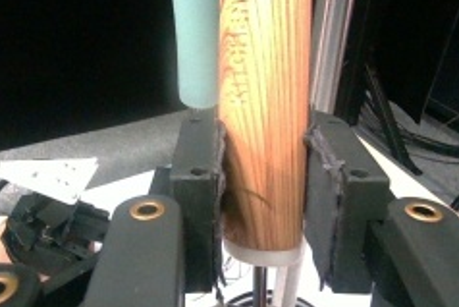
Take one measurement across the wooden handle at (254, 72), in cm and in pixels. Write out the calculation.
Actual span ~ 2.1 cm
Edge pixels: (221, 72), (307, 73)
Apparent span = sqrt((307 - 221)**2 + (73 - 72)**2) = 86 px
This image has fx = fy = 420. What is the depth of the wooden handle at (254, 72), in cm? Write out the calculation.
Depth = focal length * actual span / apparent span = 420 * 2.1 / 86 = 10.3 cm
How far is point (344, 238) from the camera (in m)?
0.08
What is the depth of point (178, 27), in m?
0.18
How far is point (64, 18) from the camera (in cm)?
120.8
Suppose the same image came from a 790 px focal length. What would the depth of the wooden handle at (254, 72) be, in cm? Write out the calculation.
Depth = focal length * actual span / apparent span = 790 * 2.1 / 86 = 19.3 cm
